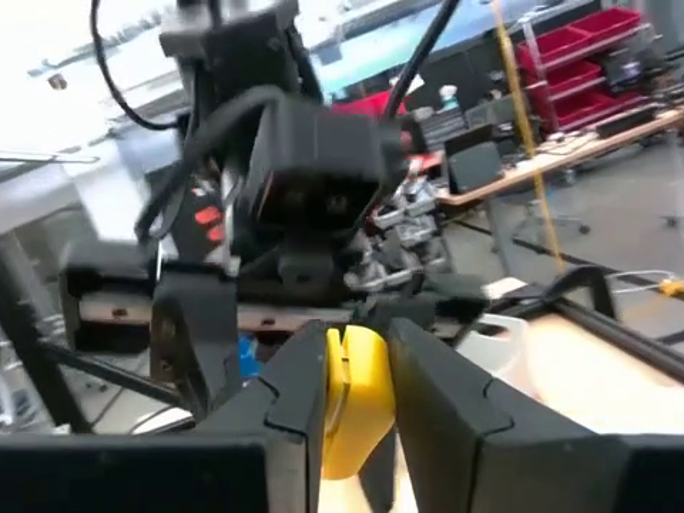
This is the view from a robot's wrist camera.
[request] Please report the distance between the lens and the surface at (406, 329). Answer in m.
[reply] 0.098
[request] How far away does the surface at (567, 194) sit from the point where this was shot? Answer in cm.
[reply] 433.5
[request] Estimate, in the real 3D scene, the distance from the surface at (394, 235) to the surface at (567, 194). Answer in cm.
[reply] 274.2
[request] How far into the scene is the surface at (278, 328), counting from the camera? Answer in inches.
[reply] 8.1
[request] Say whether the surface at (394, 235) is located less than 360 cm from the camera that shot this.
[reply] yes
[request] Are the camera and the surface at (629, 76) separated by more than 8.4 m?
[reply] no
